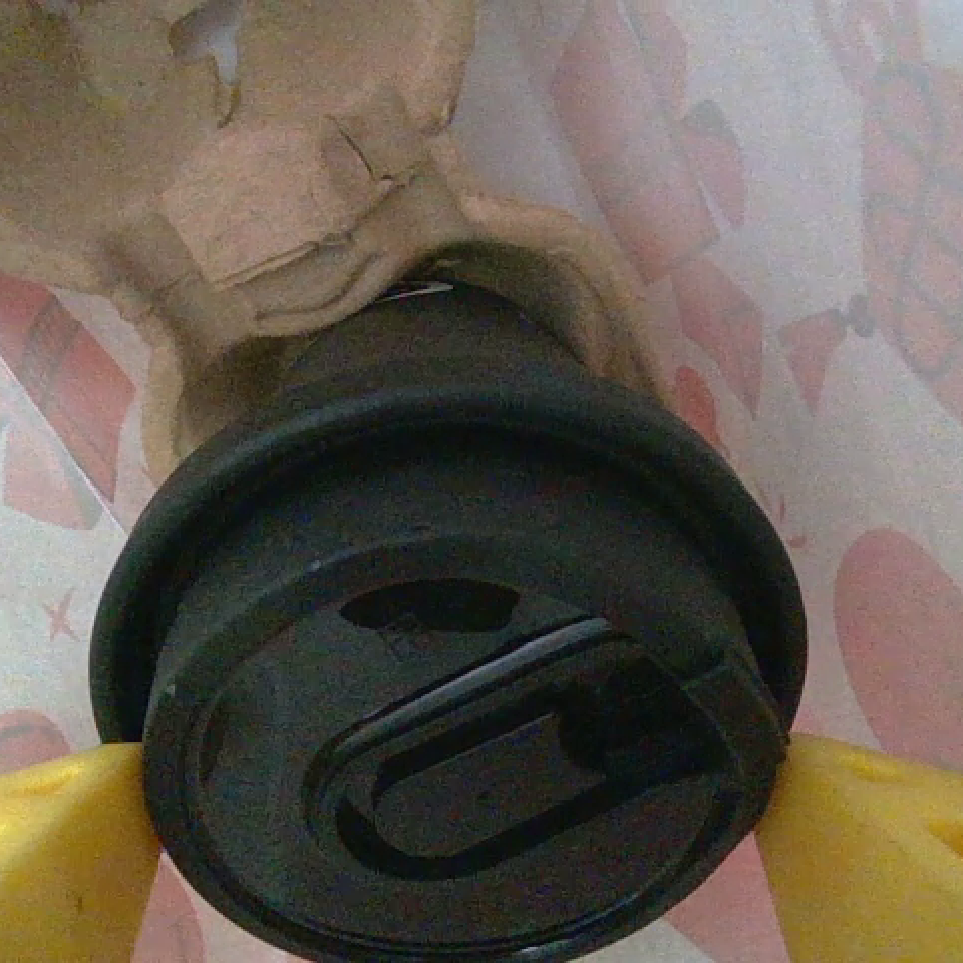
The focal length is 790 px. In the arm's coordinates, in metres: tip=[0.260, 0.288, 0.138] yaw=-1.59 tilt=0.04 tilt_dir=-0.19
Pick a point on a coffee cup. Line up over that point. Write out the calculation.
Coffee cup: at (448, 602)
Going straight down, the gripper lands at: (458, 779)
Gap right in the picture ≈ -0.002 m
Gap up in the picture ≈ 0.027 m
Picture right, in the arm's axes = (cos(yaw), sin(yaw)) = (cos(-1.59), sin(-1.59)) = (-0.019, -1.000)
Picture up, in the arm's axes = (-sin(yaw), cos(yaw)) = (1.000, -0.019)
Move = gap right × picture right + gap up × picture up = -0.002 × (-0.019, -1.000) + 0.027 × (1.000, -0.019) = (0.027, 0.001) m
Target = tip + move = (0.260, 0.288) + (0.027, 0.001) = (0.287, 0.289) m
Distance to move = √(0.027² + 0.001²) = 0.027 m
Lined up before moving (within 0.02 m)? 0.027 ≥ 0.02, so no
